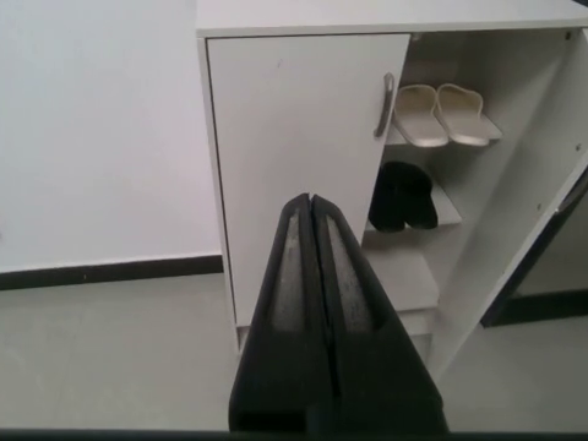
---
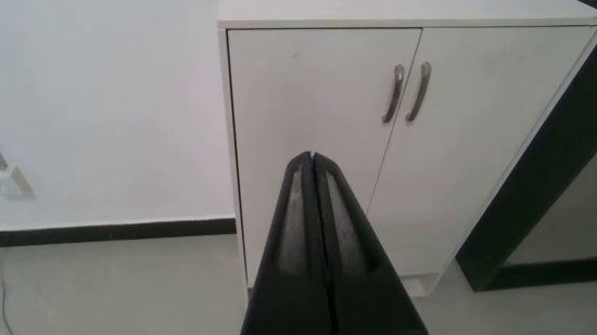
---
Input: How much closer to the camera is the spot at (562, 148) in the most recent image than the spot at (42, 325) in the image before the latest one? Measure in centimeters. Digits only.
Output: 29.2
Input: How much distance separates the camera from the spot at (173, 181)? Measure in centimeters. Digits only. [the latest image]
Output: 102.0
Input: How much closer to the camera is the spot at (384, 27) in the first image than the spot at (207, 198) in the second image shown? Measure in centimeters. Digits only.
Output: 57.3
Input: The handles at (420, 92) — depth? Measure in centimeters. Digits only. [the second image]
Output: 56.5
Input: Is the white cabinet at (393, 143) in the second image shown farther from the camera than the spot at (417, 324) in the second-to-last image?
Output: no
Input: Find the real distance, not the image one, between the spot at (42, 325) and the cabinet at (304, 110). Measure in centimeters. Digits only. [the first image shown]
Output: 99.1
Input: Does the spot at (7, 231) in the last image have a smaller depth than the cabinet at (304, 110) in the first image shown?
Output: no
